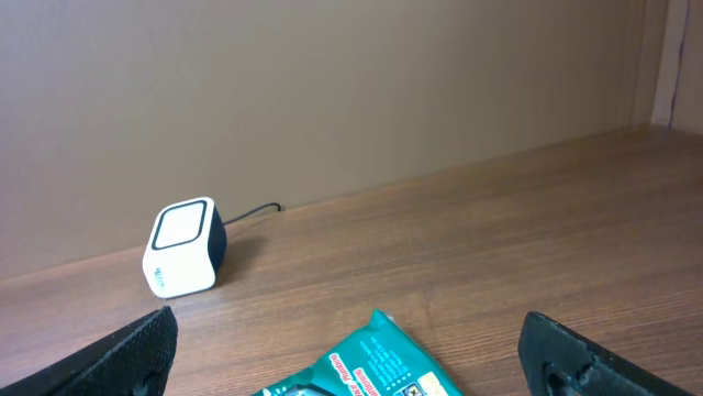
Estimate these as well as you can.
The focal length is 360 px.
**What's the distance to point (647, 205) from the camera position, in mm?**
It's 415mm away.

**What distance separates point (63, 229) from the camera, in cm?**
It's roughly 62.9cm from the lens.

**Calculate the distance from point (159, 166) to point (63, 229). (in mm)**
Close to 224mm.

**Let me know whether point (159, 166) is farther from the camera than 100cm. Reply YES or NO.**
NO

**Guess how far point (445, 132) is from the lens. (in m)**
0.601m from the camera.

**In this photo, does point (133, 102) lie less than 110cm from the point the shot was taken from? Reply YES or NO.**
YES

